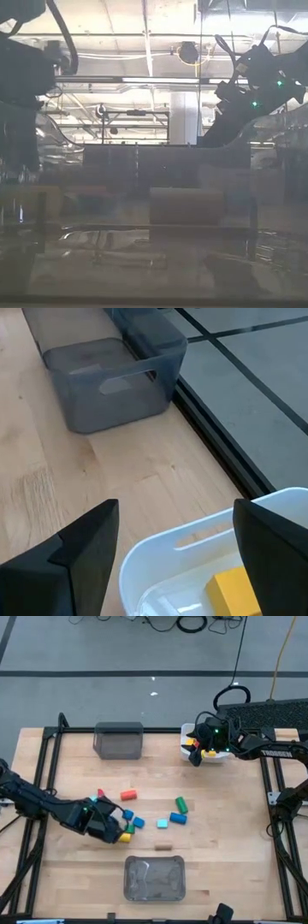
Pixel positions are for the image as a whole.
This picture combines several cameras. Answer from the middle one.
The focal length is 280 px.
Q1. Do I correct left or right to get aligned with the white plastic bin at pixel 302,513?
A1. Right

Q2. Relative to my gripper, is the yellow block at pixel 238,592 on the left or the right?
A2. Right

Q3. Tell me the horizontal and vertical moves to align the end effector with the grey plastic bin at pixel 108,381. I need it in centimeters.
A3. Left by 4.9 centimeters / up by 3.7 centimeters

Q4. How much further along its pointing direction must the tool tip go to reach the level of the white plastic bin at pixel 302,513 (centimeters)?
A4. 5.9 centimeters

